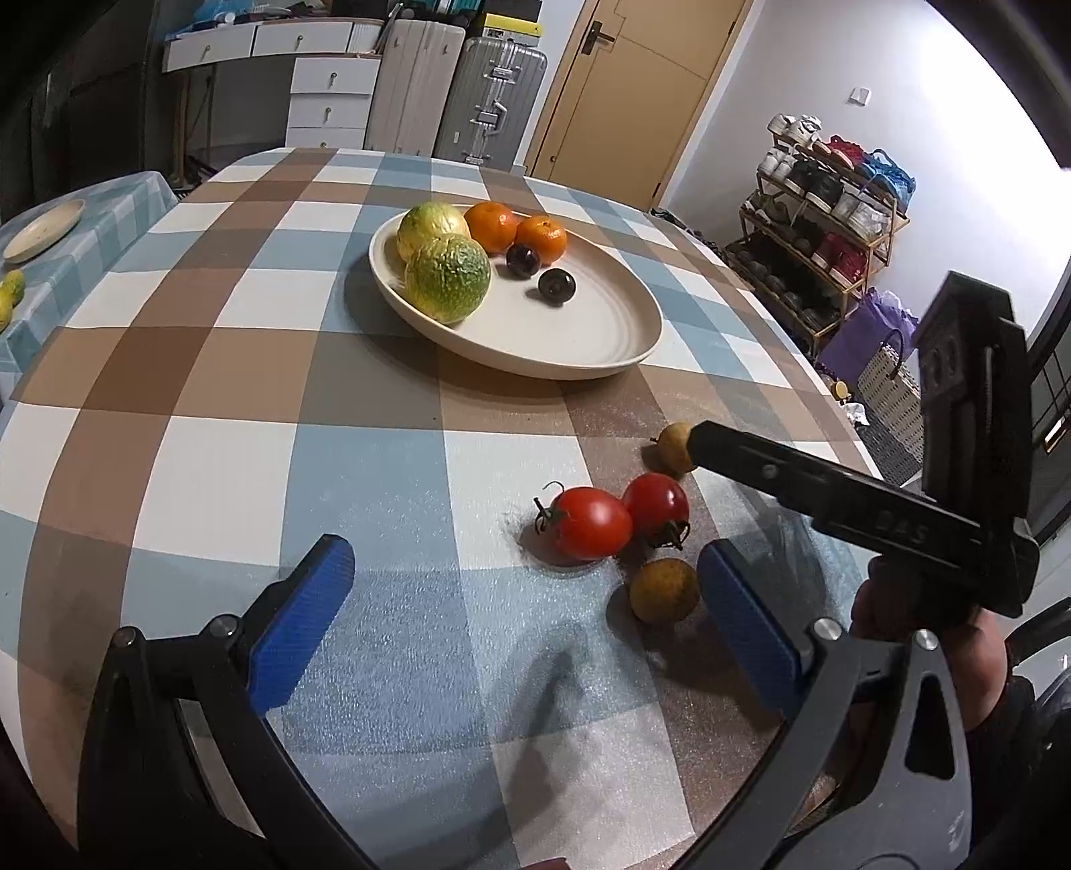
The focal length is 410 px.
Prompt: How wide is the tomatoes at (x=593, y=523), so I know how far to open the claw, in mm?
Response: 48 mm.

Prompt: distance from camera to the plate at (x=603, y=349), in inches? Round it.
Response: 13 in.

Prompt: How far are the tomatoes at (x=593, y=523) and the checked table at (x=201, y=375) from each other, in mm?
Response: 237 mm.

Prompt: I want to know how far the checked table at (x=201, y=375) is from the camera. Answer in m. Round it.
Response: 0.19 m.

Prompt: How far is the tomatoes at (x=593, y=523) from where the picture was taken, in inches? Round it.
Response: 7 in.

